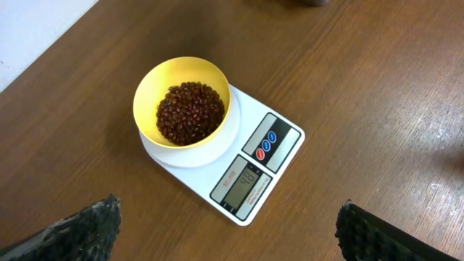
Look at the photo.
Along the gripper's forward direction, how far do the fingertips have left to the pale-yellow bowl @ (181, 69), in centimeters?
About 24.7 centimeters along the axis.

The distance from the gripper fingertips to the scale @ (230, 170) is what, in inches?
8.5 inches from the fingertips.

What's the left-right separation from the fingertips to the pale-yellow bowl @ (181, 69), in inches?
That's 2.7 inches left.

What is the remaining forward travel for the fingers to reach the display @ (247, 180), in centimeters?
About 17.8 centimeters along the axis.

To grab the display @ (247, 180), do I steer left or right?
I'd say right.

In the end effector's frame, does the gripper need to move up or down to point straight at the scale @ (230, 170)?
The gripper should go down.

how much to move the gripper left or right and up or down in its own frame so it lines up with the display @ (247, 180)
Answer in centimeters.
You'd move 2.0 centimeters right and 12.2 centimeters down.

